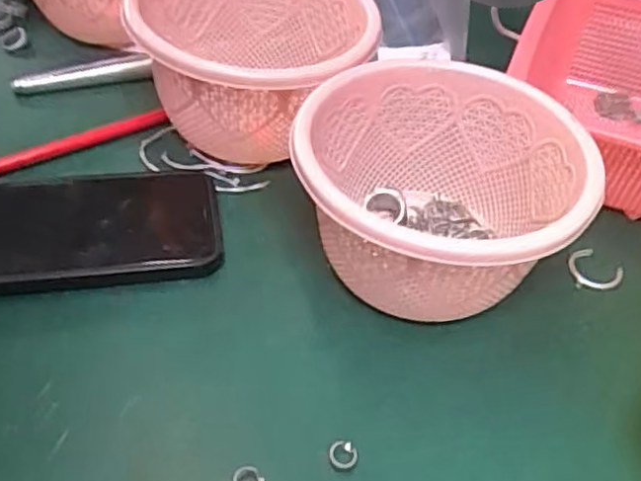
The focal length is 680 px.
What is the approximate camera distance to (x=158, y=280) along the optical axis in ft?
1.217

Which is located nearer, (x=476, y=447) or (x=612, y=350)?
(x=476, y=447)

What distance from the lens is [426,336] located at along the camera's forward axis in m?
0.362

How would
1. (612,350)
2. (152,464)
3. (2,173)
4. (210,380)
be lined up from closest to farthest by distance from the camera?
(152,464), (210,380), (612,350), (2,173)

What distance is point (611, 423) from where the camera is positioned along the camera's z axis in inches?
13.23

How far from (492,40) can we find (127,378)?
0.354 meters

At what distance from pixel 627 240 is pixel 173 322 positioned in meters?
0.283

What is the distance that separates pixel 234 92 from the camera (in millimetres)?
374

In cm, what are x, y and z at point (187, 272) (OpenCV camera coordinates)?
(-7.3, 1.7, 37.2)

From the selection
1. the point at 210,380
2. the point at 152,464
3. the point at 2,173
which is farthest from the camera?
the point at 2,173

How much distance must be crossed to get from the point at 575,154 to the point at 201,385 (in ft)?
0.730

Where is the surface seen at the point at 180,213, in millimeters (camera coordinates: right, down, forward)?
(-81, -15, 394)

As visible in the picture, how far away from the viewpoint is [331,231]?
1.115 ft

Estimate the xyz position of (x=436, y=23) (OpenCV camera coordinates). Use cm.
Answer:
(8.3, -15.6, 49.7)

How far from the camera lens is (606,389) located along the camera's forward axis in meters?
0.349

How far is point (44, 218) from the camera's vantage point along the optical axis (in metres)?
0.376

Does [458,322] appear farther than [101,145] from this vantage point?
No

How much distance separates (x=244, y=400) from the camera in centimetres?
32.3

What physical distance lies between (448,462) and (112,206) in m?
0.231

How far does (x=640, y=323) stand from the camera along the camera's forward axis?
38.2cm

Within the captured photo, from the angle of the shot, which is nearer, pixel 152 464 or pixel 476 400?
pixel 152 464

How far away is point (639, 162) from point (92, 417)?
1.064 ft

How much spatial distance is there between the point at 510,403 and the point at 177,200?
0.217 m
